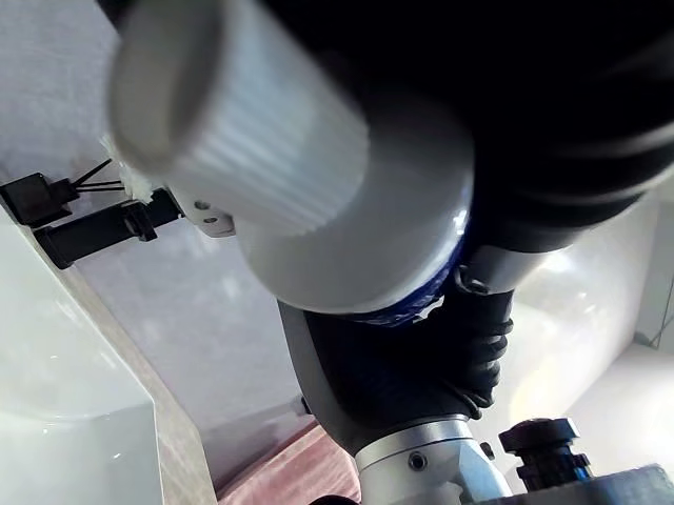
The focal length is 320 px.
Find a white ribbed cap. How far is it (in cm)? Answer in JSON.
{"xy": [223, 109], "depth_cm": 4.7}
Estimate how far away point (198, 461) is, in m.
0.506
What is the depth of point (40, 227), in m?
0.347
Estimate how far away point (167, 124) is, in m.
0.050
